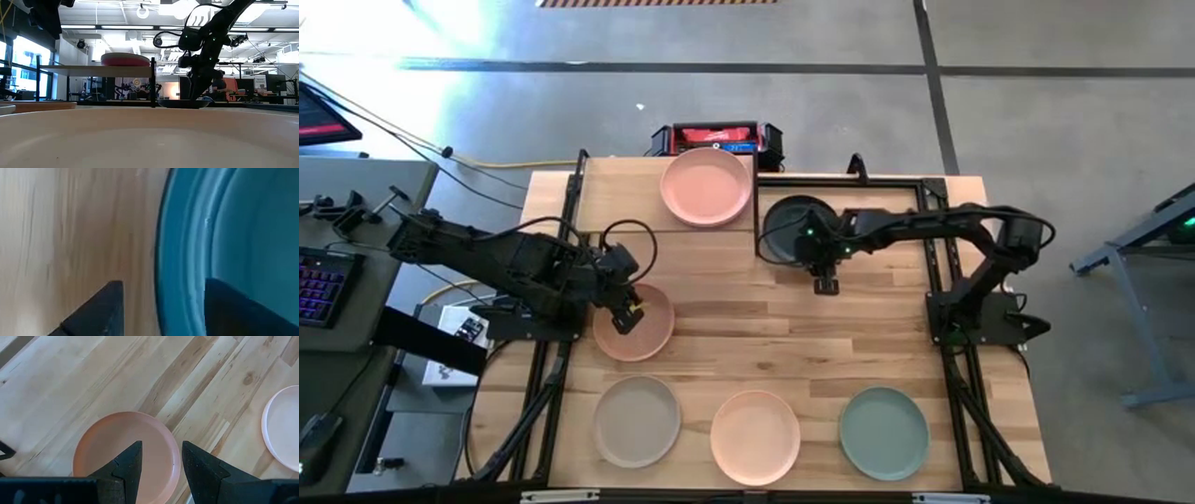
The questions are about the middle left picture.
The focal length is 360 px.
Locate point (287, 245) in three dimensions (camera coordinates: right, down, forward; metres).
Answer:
(0.055, -0.003, 0.148)

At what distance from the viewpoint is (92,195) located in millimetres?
140

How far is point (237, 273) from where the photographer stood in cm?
14.5

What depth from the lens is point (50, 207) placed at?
0.451 ft

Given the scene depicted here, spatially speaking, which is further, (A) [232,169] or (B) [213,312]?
(A) [232,169]

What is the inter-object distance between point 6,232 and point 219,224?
0.082m

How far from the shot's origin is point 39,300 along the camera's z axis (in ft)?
0.452

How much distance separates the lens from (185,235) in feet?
0.448

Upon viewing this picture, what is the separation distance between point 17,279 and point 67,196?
0.122 feet

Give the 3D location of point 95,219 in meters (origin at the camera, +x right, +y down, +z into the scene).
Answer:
(-0.021, -0.013, 0.140)

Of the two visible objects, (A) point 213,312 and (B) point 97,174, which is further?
(B) point 97,174

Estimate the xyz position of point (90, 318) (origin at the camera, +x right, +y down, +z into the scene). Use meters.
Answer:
(-0.013, 0.014, 0.078)

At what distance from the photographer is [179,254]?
0.136 metres

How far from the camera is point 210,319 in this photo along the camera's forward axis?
98 mm

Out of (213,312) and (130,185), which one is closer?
(213,312)

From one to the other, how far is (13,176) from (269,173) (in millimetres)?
101

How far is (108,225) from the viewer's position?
0.141 meters

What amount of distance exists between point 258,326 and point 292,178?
0.296 feet

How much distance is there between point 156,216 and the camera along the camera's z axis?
0.472ft

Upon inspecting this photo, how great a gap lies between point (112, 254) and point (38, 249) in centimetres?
2.9

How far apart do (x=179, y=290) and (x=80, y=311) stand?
61mm
